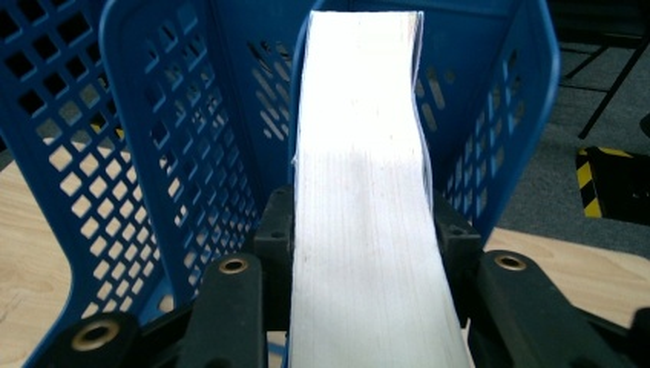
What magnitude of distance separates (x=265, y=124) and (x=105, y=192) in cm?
13.1

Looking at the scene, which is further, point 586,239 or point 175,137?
point 586,239

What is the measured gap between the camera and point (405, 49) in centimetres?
11.0

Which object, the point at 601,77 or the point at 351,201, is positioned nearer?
the point at 351,201

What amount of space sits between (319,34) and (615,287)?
1.325 feet

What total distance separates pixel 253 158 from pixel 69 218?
0.14 meters

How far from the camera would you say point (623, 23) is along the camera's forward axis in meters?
1.11

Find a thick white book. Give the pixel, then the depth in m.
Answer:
(361, 154), 0.092 m

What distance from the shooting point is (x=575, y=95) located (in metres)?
1.52

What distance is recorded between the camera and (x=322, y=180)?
0.09 m

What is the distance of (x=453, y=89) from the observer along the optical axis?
0.641 feet

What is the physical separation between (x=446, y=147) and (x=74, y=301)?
0.29 m

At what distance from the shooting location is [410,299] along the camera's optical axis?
7.2 centimetres

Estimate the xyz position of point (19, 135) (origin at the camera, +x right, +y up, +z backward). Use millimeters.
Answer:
(-169, 27, -184)

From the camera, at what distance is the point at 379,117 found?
96 mm

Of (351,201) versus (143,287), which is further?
(143,287)

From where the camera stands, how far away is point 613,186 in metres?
1.18

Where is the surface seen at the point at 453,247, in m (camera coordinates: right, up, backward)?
(0.029, -0.015, -0.076)
